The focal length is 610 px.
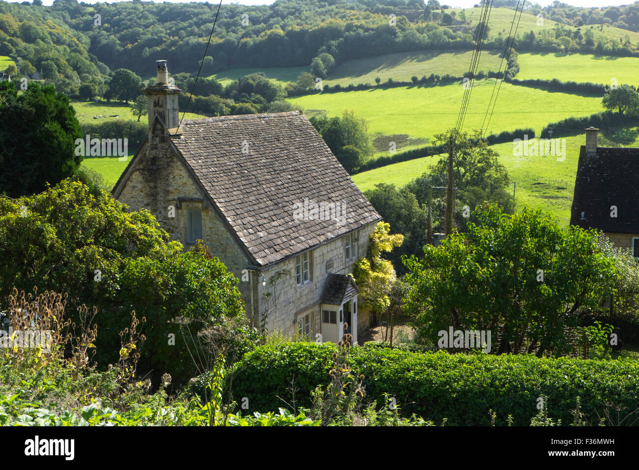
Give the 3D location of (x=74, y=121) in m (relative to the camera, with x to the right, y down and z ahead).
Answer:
(-15.30, -7.09, 38.31)

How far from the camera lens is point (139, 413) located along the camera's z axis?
7.90 metres

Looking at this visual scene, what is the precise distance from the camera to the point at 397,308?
94.0 feet

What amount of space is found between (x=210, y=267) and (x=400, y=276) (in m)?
23.9

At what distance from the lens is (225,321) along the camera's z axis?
15.3 meters

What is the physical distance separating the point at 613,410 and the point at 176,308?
32.9ft

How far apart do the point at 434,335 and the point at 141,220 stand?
9.38 m

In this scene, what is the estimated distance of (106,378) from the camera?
31.9 ft

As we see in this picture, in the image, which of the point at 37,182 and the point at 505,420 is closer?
the point at 505,420

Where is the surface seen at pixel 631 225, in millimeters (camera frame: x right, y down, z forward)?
(15733, -458, 30844)

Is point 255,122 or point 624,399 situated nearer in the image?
point 624,399

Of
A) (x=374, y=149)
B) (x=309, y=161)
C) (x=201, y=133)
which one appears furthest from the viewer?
(x=374, y=149)

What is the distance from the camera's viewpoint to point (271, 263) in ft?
64.7

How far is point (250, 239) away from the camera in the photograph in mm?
19984

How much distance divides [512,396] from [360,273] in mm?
13955

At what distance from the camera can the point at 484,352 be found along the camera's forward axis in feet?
54.6

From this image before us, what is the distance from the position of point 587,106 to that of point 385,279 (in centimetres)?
5564

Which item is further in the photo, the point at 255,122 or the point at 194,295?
the point at 255,122

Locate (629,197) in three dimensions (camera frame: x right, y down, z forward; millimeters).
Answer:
(16147, -1959, 31906)

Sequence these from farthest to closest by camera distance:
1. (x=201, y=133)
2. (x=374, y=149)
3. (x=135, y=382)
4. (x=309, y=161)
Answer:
(x=374, y=149) → (x=309, y=161) → (x=201, y=133) → (x=135, y=382)

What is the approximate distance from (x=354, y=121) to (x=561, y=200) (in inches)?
978

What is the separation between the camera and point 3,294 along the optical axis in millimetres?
15359

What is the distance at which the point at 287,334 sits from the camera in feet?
68.9
